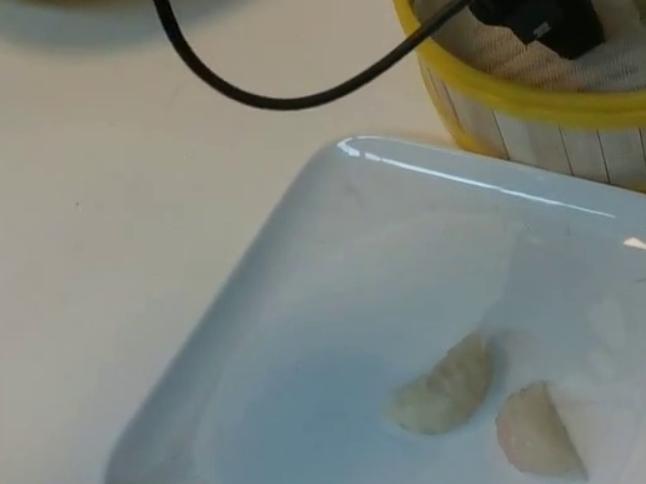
the plate at x=422, y=244 z distance from camera: 55.5 cm.
grip width for the pale dumpling at x=434, y=404: 2.8 cm.
physical length of the pale dumpling at x=434, y=404: 4.9 cm.
depth of the pale dumpling at x=434, y=404: 49.1 cm.
